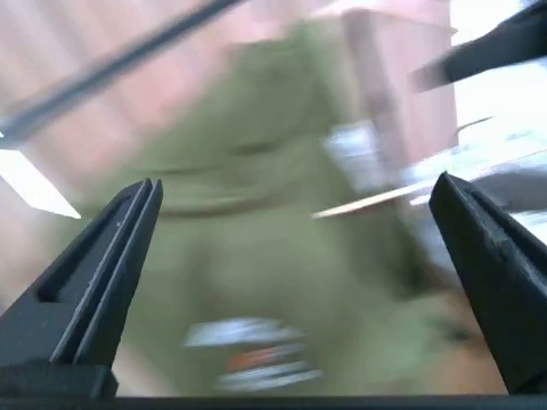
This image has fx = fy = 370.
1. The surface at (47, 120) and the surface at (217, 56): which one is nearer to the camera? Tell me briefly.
The surface at (47, 120), I think.
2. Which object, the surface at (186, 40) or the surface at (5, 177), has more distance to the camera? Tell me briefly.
The surface at (186, 40).
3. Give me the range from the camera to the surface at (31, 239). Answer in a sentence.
Its depth is about 74.7 centimeters.
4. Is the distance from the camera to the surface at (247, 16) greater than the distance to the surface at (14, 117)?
yep
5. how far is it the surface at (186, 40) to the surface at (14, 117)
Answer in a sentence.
My estimate is 37.3 centimeters.
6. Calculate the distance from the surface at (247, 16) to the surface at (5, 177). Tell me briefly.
Straight line: 61.4 centimeters.
